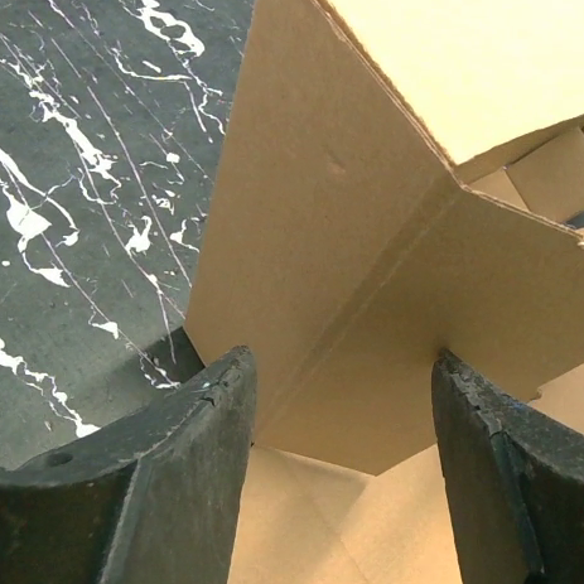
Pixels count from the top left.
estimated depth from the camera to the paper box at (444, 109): 102 millimeters
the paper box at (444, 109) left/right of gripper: right
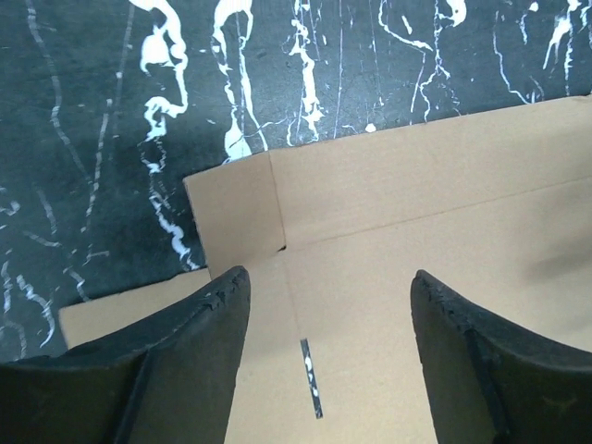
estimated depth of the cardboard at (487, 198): 270 millimeters
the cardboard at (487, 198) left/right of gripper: right
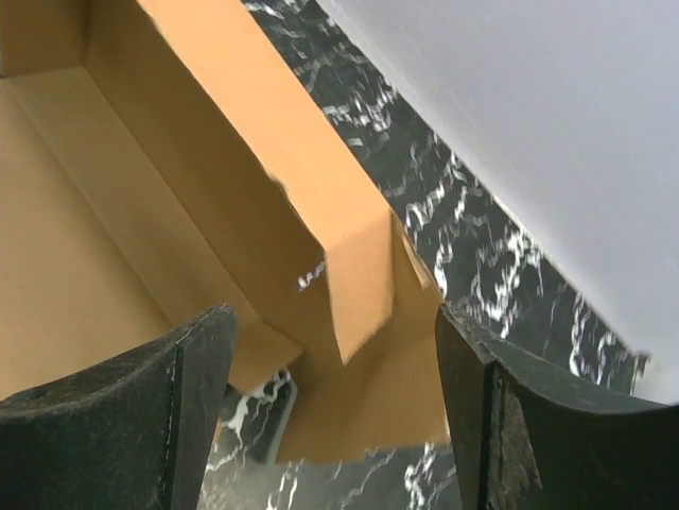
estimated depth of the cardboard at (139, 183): 363 millimeters
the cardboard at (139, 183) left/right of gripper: left
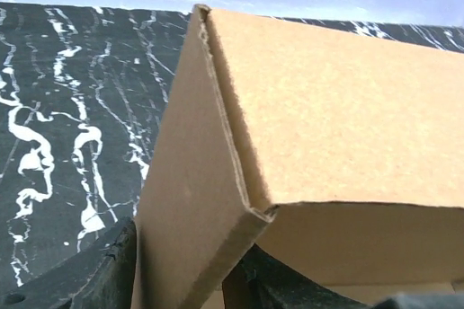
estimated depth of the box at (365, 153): 78 millimeters
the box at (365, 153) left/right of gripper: right
